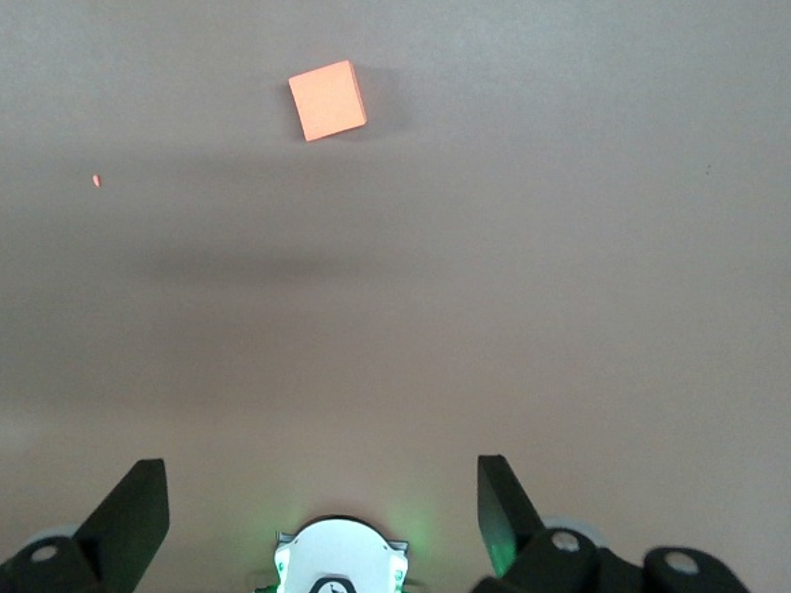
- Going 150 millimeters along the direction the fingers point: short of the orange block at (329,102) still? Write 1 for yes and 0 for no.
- 1
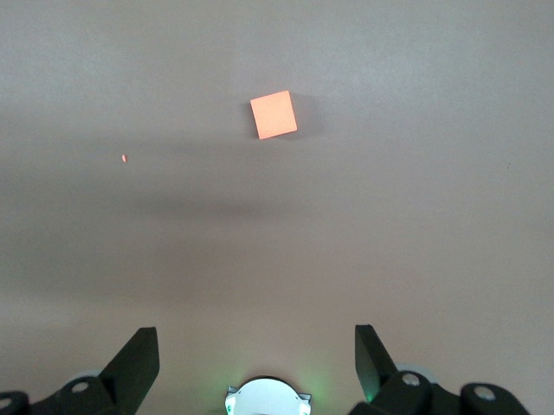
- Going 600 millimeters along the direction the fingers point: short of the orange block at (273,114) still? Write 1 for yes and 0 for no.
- 0
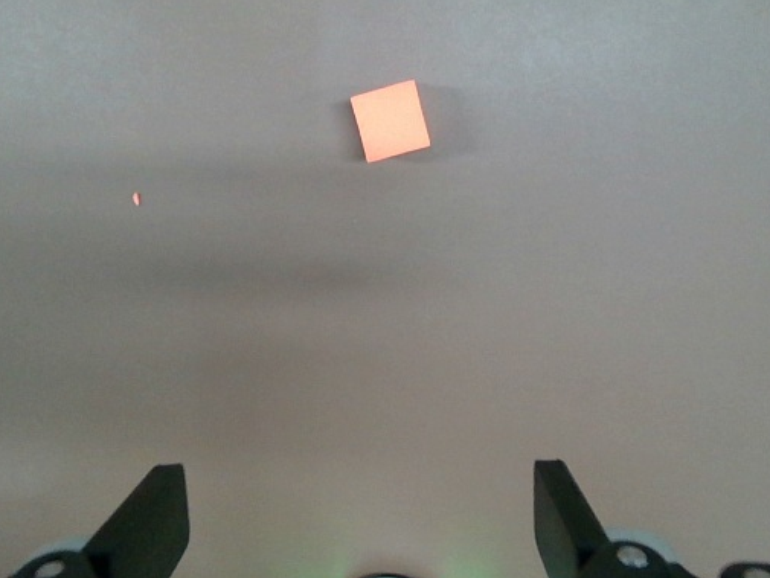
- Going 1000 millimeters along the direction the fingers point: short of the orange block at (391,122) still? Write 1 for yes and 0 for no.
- 0
